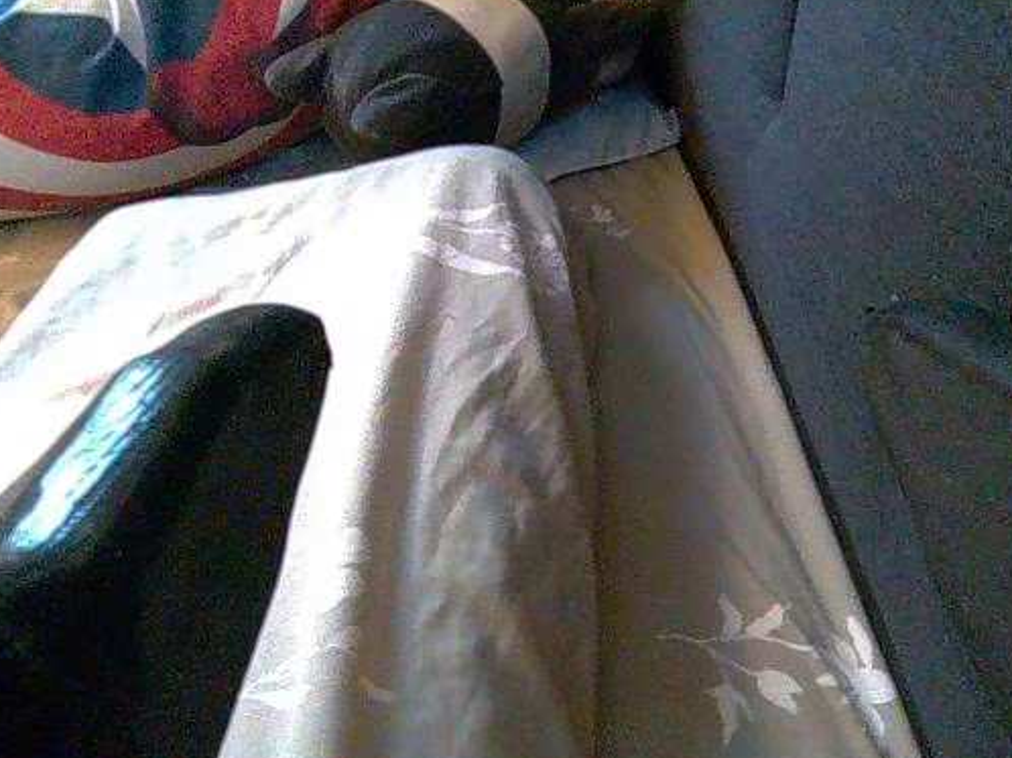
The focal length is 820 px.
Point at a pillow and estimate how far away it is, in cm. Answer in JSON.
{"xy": [456, 61], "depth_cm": 60.9}
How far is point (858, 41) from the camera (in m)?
0.353
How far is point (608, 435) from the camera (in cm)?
51.7
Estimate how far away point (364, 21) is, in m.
0.635
